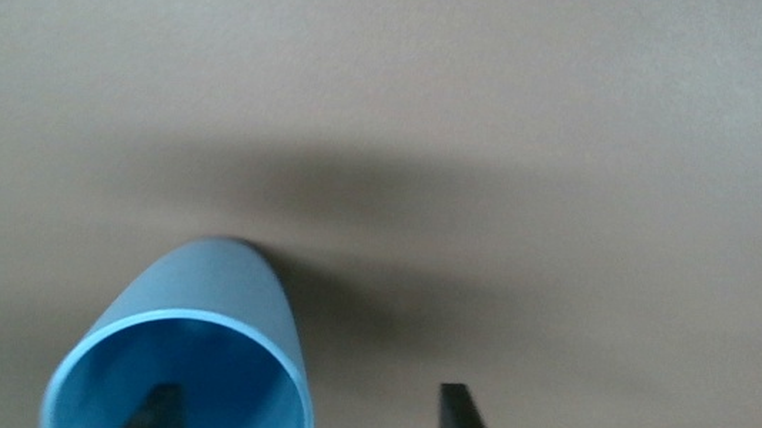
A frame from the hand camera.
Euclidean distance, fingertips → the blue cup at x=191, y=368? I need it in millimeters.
93 mm
